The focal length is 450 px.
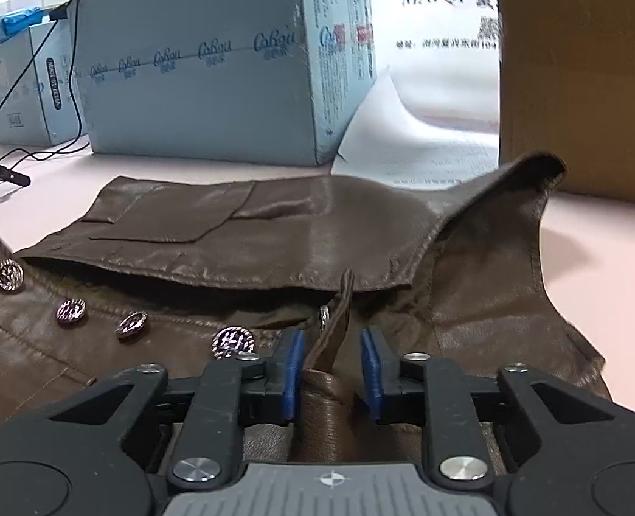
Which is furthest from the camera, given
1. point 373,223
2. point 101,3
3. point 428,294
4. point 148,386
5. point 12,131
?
point 12,131

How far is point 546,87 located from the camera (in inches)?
13.40

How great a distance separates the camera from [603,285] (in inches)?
9.75

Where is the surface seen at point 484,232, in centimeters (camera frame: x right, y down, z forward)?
(10.5, -1.5, 27.2)

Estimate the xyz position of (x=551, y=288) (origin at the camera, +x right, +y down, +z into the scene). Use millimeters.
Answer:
(145, 21, 256)

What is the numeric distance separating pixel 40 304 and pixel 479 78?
0.570 meters

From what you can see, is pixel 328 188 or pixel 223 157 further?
pixel 223 157

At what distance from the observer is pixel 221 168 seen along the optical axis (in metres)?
0.536

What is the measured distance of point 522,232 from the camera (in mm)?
267

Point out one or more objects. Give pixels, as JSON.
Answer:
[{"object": "jacket", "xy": [9, 370]}]

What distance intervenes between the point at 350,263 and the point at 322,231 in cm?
4.8

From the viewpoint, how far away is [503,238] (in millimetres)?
269

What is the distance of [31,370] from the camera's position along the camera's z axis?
0.645ft

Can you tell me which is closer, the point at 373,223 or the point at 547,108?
the point at 373,223

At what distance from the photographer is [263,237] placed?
0.308m

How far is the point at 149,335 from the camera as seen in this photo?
21.6 centimetres

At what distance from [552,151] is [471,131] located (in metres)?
0.231

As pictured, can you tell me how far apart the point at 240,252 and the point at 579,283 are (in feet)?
0.728
